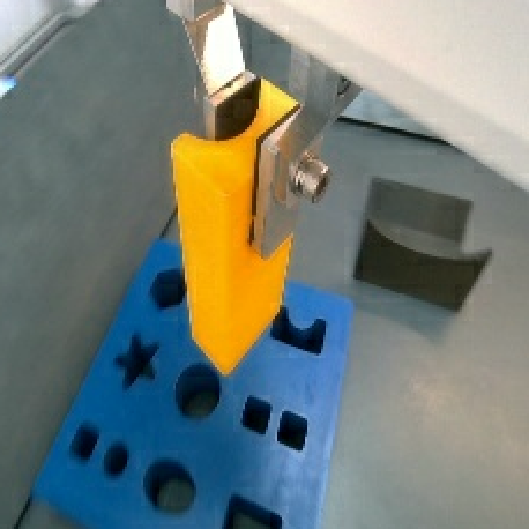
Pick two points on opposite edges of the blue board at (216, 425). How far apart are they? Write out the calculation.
Real size ≈ 22.6 cm
Endpoints: (85, 383), (329, 461)
Apparent size = √((329 − 85)² + (461 − 383)²) = 256 px
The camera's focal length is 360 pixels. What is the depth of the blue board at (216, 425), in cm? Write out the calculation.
Distance = focal length × real size / apparent size = 360 × 22.6 / 256 = 31.8 cm
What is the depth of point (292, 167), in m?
0.114
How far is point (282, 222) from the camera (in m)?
0.138
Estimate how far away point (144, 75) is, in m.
0.476
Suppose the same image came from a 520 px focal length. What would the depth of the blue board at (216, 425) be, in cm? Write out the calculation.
Distance = focal length × real size / apparent size = 520 × 22.6 / 256 = 45.9 cm
